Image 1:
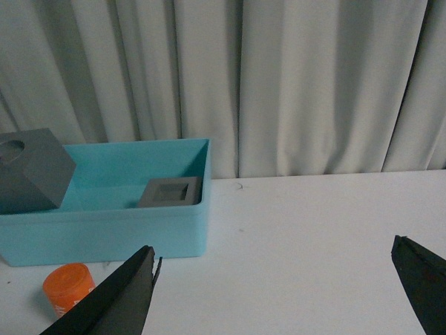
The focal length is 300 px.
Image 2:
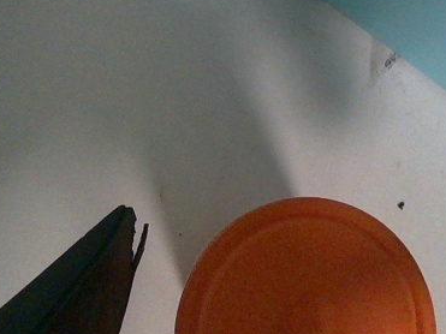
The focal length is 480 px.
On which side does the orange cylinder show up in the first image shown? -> left
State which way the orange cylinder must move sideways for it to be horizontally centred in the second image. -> left
